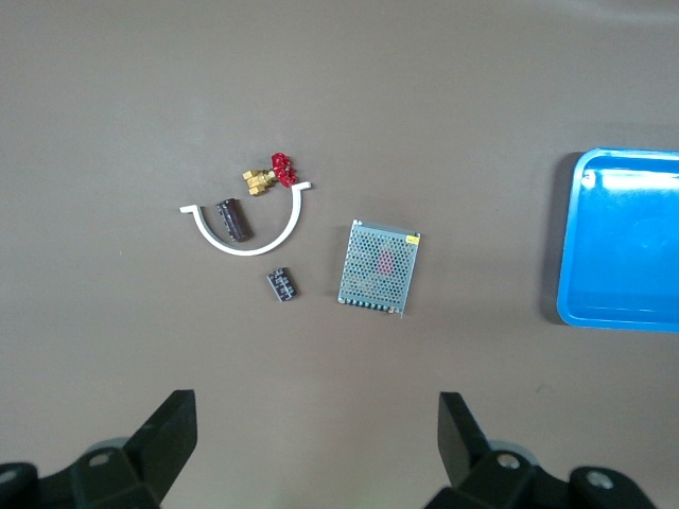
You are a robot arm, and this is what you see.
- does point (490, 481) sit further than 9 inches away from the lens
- no
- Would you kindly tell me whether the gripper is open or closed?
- It is open.
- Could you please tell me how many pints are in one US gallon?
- Eight pints
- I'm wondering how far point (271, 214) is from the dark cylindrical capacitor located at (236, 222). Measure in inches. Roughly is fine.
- ~2 inches
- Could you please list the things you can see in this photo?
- A brass valve with a red handle, a curved white handle, two dark capacitors, a perforated metal power supply, a blue tray and two black gripper fingers on a grey surface.
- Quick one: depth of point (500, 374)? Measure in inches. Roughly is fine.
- ~26 inches
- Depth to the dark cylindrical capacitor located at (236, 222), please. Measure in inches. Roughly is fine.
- ~24 inches
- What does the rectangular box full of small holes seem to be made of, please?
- Metal
